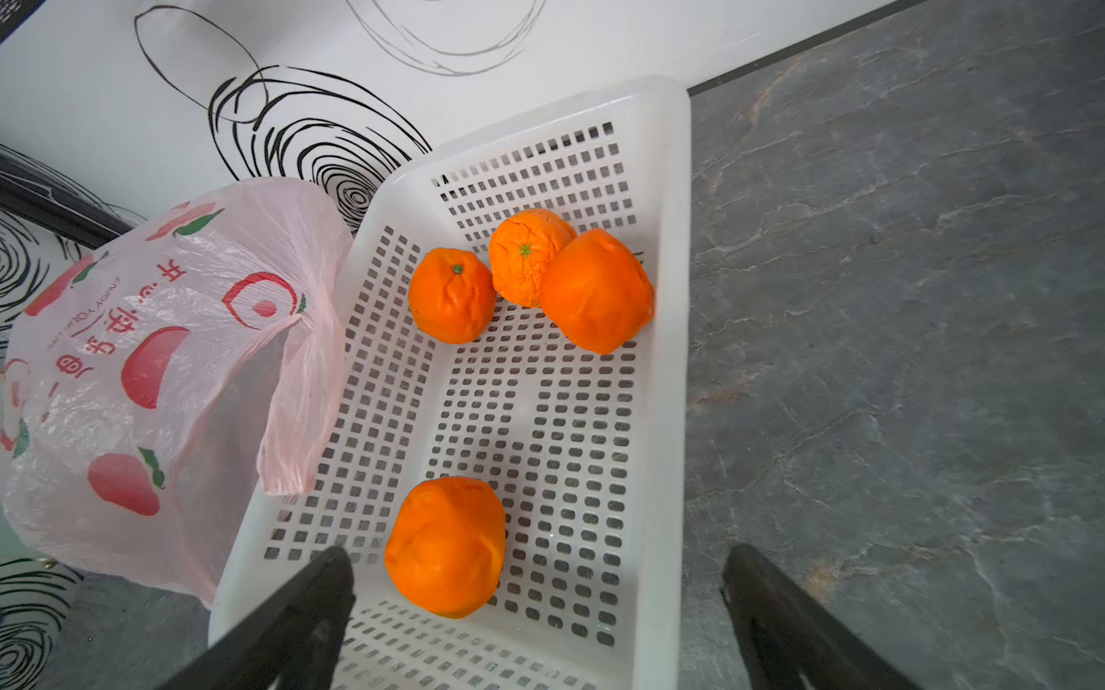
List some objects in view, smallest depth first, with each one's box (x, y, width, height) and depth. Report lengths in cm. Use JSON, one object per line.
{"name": "orange fruit", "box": [384, 477, 122, 141], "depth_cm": 21.8}
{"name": "orange fruit", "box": [540, 228, 114, 126], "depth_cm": 24.0}
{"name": "white plastic basket", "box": [209, 78, 481, 612], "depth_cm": 28.0}
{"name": "orange fruit", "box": [489, 209, 88, 98], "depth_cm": 28.2}
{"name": "pink plastic bag", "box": [0, 178, 352, 428], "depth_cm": 29.7}
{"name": "orange fruit", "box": [409, 248, 87, 96], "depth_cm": 29.8}

